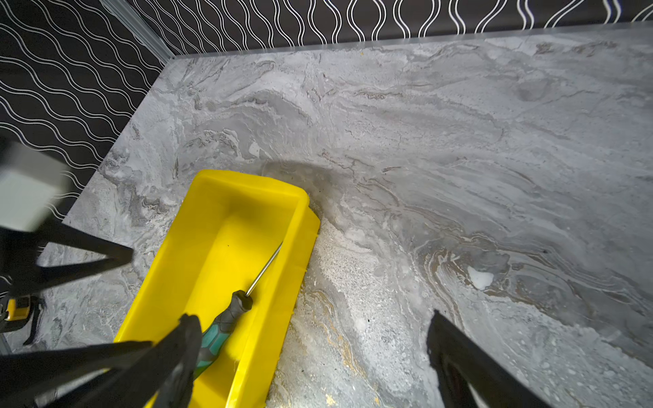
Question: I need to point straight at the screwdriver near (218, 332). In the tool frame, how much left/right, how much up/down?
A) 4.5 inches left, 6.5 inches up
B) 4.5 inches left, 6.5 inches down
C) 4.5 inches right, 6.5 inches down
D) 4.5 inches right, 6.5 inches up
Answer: B

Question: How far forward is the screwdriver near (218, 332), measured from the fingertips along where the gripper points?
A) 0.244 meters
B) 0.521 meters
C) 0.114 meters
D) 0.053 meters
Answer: C

